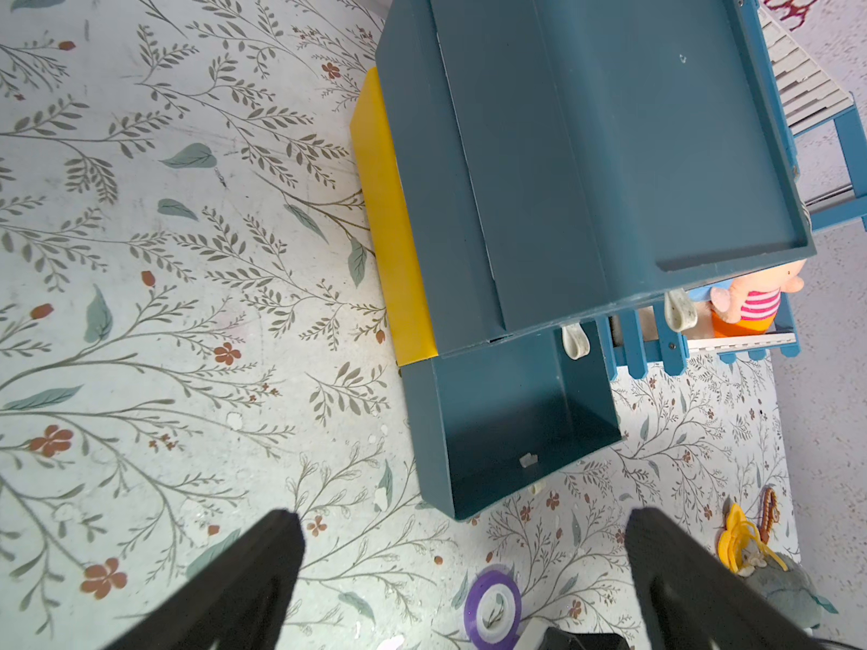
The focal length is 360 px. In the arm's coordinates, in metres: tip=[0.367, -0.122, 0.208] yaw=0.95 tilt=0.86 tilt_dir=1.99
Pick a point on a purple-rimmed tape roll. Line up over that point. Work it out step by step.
Purple-rimmed tape roll: at (486, 585)
Spot straight below the gripper: (330, 459)
Error right in the image: about 0.133 m
Error up in the image: about -0.102 m
Image right, in the arm's axes = (cos(yaw), sin(yaw)) = (cos(0.95), sin(0.95)) = (0.582, 0.813)
Image up, in the arm's axes = (-sin(yaw), cos(yaw)) = (-0.813, 0.582)
Move = error right * image right + error up * image up = 0.133 * (0.582, 0.813) + (-0.102) * (-0.813, 0.582) = (0.160, 0.049) m
Target = tip + move = (0.367, -0.122) + (0.160, 0.049) = (0.527, -0.073) m
Length of the move = sqrt(0.160^2 + 0.049^2) = 0.167 m
Lined up to begin with (within 0.02 m)? 0.167 >= 0.02, so no
